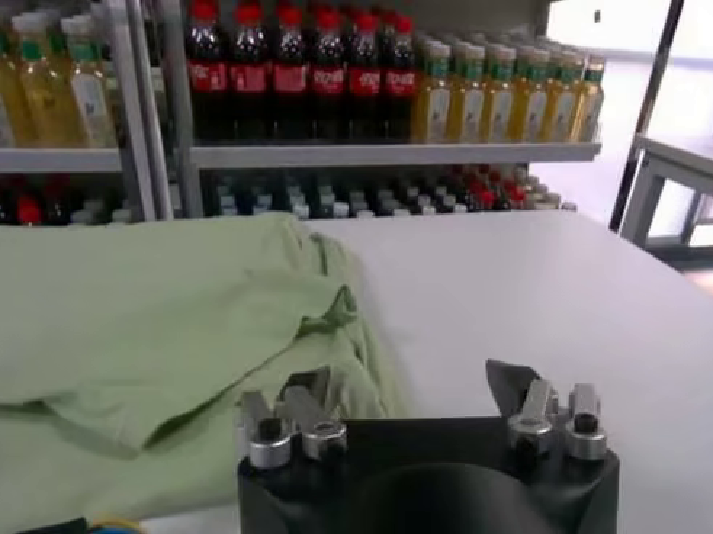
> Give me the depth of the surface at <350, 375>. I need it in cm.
25.6 cm
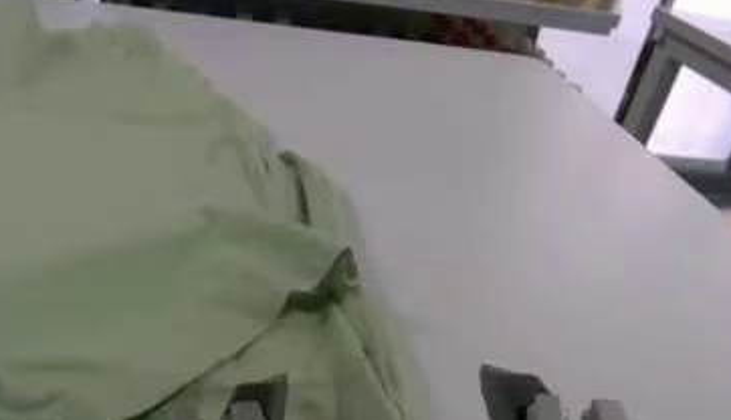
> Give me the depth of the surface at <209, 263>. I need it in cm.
27.9 cm
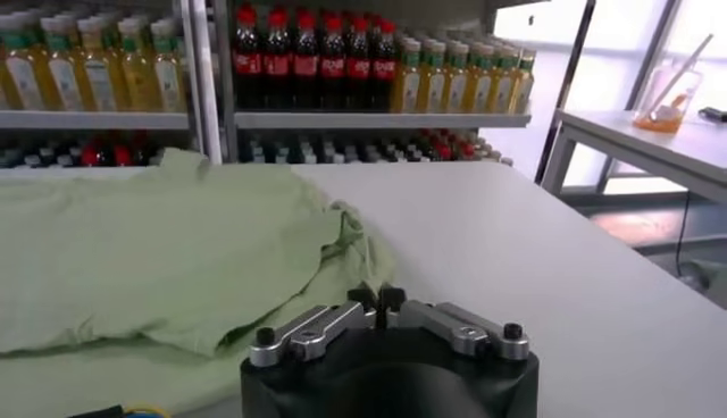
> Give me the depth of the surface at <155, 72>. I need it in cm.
89.3 cm
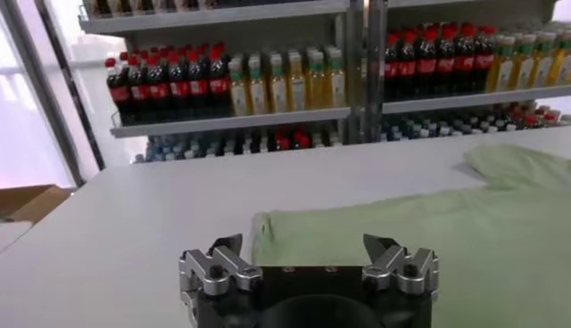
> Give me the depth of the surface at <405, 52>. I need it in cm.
103.9 cm
